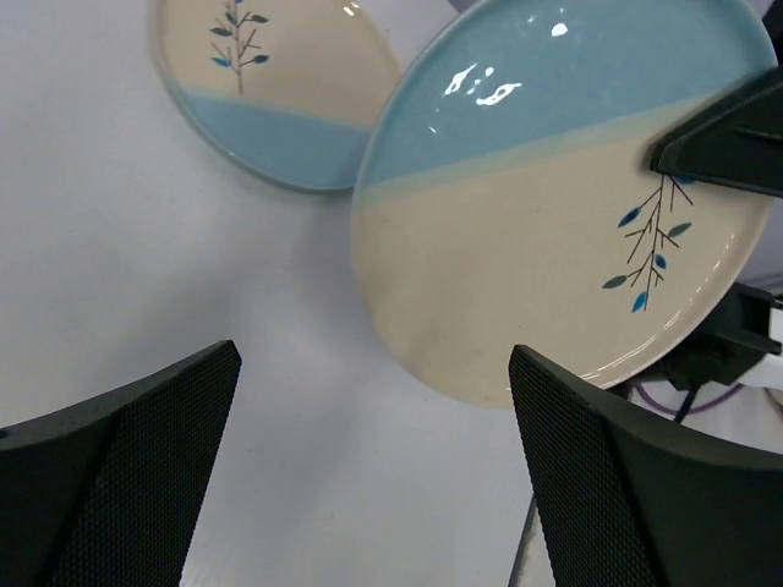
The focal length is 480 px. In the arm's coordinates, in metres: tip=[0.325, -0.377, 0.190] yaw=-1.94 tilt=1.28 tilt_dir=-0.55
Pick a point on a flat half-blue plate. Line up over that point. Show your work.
Flat half-blue plate: at (275, 84)
Spot straight below the gripper: (227, 407)
Offset right in the picture ≈ 0.000 m
Offset up in the picture ≈ 0.237 m
Picture right, in the arm's axes = (cos(yaw), sin(yaw)) = (cos(-1.94), sin(-1.94)) = (-0.361, -0.933)
Picture up, in the arm's axes = (-sin(yaw), cos(yaw)) = (0.933, -0.361)
Move = offset right * picture right + offset up * picture up = 0.000 * (-0.361, -0.933) + 0.237 * (0.933, -0.361) = (0.221, -0.086) m
New position = tip + move = (0.325, -0.377) + (0.221, -0.086) = (0.546, -0.463) m
Length of the move = sqrt(0.221^2 + (-0.086)^2) = 0.237 m
Already lined up (within 0.02 m)? 0.237 >= 0.02, so no
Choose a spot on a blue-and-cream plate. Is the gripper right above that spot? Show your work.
Blue-and-cream plate: at (551, 207)
Spot straight below the gripper: (227, 407)
Offset right in the picture ≈ 0.082 m
Offset up in the picture ≈ 0.074 m
Picture right, in the arm's axes = (cos(yaw), sin(yaw)) = (cos(-1.94), sin(-1.94)) = (-0.361, -0.933)
Picture up, in the arm's axes = (-sin(yaw), cos(yaw)) = (0.933, -0.361)
Move = offset right * picture right + offset up * picture up = 0.082 * (-0.361, -0.933) + 0.074 * (0.933, -0.361) = (0.039, -0.103) m
New position = tip + move = (0.325, -0.377) + (0.039, -0.103) = (0.364, -0.480) m
Length of the move = sqrt(0.039^2 + (-0.103)^2) = 0.110 m
Lined up (within 0.02 m)? 0.110 >= 0.02, so no
